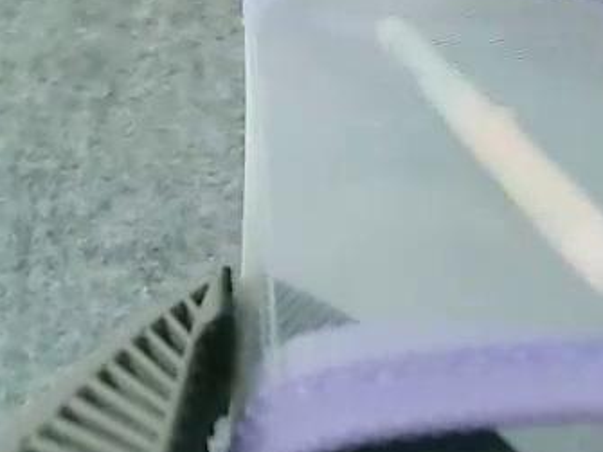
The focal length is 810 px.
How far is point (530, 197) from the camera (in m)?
0.25
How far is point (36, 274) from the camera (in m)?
0.26
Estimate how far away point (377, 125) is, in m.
0.26
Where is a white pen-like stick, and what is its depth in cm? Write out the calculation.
Pixel: (508, 159)
Endpoints: (485, 170), (525, 134)
Size in the image = √((525 − 485)² + (170 − 134)²) = 54 px
Physical size ≈ 1.8 cm
Distance from the camera = focal length × physical size / size in the image = 810 × 1.8 / 54 = 27.0 cm
